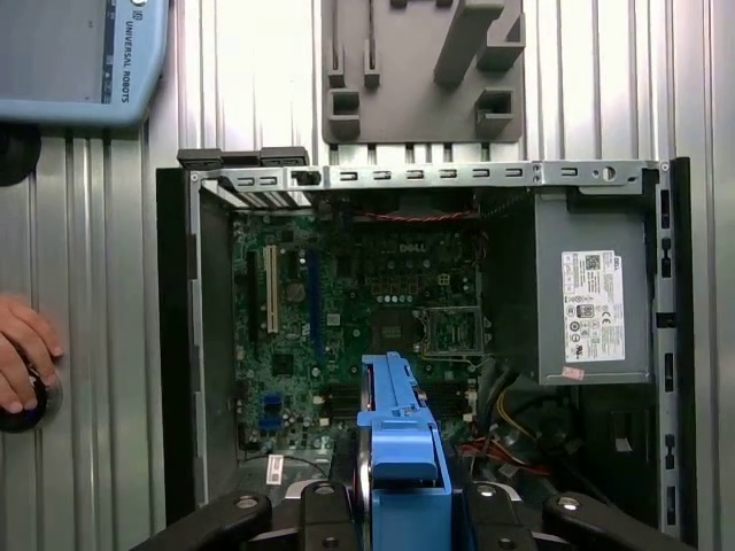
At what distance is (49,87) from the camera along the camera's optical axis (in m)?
0.441

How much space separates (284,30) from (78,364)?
16.31 inches

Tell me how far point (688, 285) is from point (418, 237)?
0.231 m

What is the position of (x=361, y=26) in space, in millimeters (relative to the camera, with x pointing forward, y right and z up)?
(466, -7, 263)

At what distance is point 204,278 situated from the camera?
0.325 meters

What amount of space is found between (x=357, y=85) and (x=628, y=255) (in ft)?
1.006

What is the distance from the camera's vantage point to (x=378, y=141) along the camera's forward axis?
470mm

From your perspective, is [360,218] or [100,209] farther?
[100,209]

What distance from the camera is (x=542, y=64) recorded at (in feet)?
1.571

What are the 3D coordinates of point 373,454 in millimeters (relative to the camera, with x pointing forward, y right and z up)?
(119, 2, -45)

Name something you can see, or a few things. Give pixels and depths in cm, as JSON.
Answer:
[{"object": "disk", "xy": [396, 426], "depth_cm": 13.4}, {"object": "pendant", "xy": [75, 59], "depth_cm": 44.1}]

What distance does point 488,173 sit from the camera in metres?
0.302

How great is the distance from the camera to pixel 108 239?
0.474m

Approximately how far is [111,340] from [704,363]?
24.78 inches

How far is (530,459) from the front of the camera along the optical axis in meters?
0.451

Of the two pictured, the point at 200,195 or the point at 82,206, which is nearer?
the point at 200,195

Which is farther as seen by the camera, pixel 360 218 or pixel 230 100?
pixel 230 100

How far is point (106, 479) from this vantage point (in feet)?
1.555
